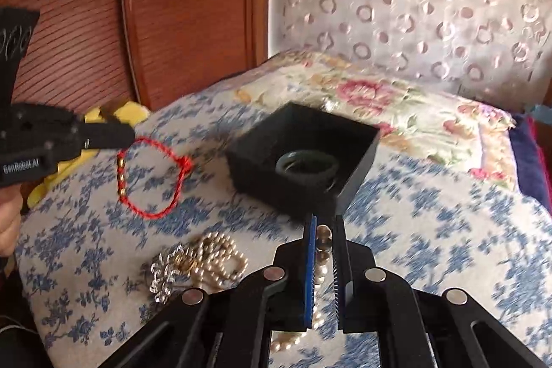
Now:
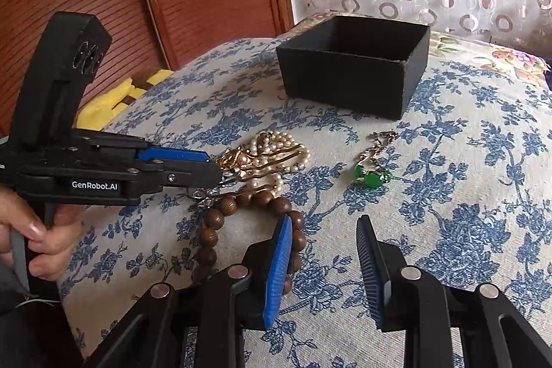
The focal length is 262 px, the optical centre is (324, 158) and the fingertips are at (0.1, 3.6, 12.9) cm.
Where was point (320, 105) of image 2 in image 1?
[263, 206]
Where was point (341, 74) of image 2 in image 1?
[280, 191]
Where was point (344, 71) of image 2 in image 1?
[283, 189]
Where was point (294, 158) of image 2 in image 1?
[234, 266]
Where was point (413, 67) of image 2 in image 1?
[349, 188]
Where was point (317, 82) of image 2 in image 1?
[259, 189]
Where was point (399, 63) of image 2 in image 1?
[331, 195]
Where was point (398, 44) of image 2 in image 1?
[345, 149]
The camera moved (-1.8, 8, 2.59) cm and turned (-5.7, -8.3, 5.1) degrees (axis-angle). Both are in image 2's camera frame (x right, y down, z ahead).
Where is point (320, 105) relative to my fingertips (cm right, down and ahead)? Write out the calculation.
Match in image 1: (263, 206)
Lens distortion: small
Corrected for the turn = (263, 206) rotated by (5.7, 8.3, -5.1) degrees = (306, 182)
Shift in y = 182 − 105 = 77 px
Pixels from centre = 182 − 158 = 24 px
Depth = (focal length × move down − pixels from centre × move ahead) ÷ shift = (262 × 8 − 24 × 2.59) ÷ 77 = (2096 − 62.16) ÷ 77 = 2033.84 ÷ 77 = 26.4 cm
Right of the camera ≈ -0.3 cm
Down from the camera ≈ -5.5 cm
From the fingertips = (right, down, depth) − fingertips = (-0.3, -5.5, 26.4) − (0.1, 3.6, 12.9) = (-0.4, -9.1, 13.5) cm
Between the fingers? no
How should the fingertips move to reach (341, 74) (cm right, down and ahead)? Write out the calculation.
Match in image 1: (280, 191)
Lens distortion: small
Corrected for the turn = (280, 191) rotated by (5.7, 8.3, -5.1) degrees = (320, 167)
Shift in y = 167 − 74 = 93 px
Pixels from centre = 167 − 158 = 9 px
Depth = (focal length × move down − pixels from centre × move ahead) ÷ shift = (262 × 8 − 9 × 2.59) ÷ 93 = (2096 − 23.31) ÷ 93 = 2072.69 ÷ 93 = 22.3 cm
Right of the camera ≈ 1.6 cm
Down from the camera ≈ -7.4 cm
From the fingertips = (right, down, depth) − fingertips = (1.6, -7.4, 22.3) − (0.1, 3.6, 12.9) = (1.5, -11.0, 9.4) cm
Between the fingers? no
